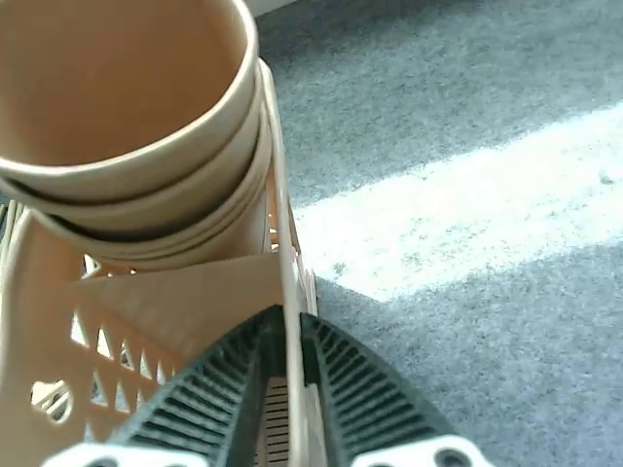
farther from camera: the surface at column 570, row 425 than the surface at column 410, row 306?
No.
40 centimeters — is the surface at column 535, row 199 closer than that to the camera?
Yes.
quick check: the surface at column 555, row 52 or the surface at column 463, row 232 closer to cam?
The surface at column 463, row 232.
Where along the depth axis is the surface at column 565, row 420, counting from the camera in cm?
20.5 centimeters.
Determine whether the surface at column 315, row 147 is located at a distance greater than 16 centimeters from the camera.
Yes.
